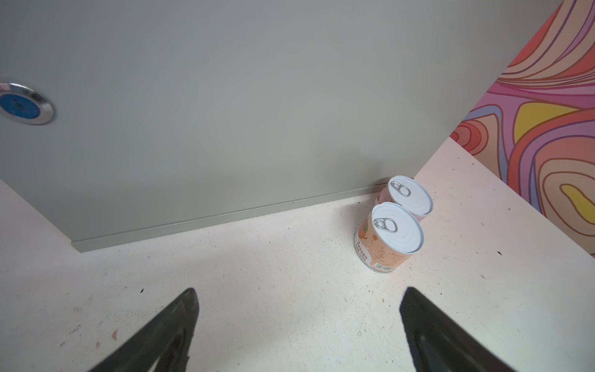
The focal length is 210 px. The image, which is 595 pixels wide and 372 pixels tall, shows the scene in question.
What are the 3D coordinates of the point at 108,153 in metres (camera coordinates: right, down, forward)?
(-0.157, -0.022, 0.170)

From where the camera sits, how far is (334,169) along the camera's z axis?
0.30 metres

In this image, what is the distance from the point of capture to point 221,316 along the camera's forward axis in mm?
229

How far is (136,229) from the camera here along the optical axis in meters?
0.24

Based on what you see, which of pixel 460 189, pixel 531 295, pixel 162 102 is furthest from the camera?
pixel 460 189

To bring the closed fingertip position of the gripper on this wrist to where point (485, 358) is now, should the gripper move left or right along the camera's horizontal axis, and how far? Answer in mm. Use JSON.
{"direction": "right", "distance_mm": 53}

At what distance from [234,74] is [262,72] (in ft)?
0.07

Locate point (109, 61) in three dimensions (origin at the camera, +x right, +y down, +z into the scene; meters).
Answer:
(-0.119, -0.071, 0.130)

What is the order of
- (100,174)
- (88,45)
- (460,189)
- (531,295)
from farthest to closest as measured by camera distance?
(460,189) → (531,295) → (100,174) → (88,45)

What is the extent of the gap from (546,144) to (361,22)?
0.65 metres

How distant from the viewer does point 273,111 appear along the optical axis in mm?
196

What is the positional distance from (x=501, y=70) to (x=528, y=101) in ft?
1.31

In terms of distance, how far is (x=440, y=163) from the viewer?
532mm

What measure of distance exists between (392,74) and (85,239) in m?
0.37

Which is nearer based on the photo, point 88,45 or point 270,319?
point 88,45

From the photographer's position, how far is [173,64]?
142 millimetres

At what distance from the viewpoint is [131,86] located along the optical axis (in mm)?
143

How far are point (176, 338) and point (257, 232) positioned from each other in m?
0.22

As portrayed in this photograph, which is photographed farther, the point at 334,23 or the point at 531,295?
the point at 531,295

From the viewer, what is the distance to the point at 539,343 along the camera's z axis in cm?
29.0

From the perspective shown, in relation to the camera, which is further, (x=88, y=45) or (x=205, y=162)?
(x=205, y=162)

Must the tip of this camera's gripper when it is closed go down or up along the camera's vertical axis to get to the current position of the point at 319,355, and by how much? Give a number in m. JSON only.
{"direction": "down", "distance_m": 0.125}

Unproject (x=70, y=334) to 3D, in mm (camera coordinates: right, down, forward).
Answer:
(-215, 133, 195)

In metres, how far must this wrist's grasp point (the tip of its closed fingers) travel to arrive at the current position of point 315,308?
0.19

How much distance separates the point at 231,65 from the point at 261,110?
4.3 centimetres

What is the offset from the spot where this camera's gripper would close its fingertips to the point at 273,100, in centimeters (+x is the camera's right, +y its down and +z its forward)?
(-2.3, -12.0, 9.4)

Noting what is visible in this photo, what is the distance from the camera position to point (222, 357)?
0.681 feet
